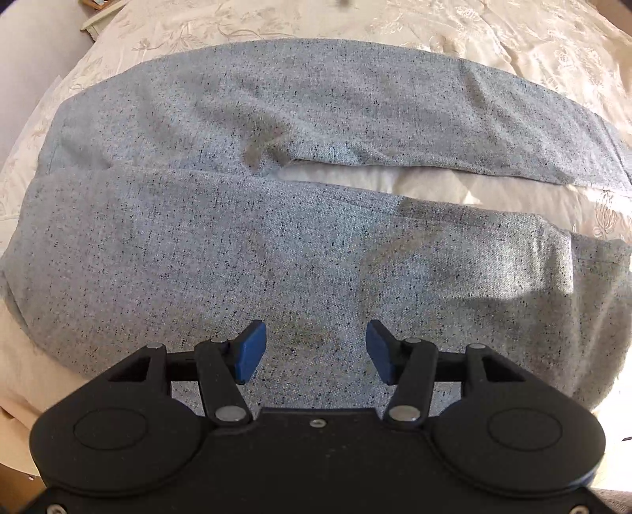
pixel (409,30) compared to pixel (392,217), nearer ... pixel (392,217)
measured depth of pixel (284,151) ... 229 mm
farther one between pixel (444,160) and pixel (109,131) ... pixel (109,131)
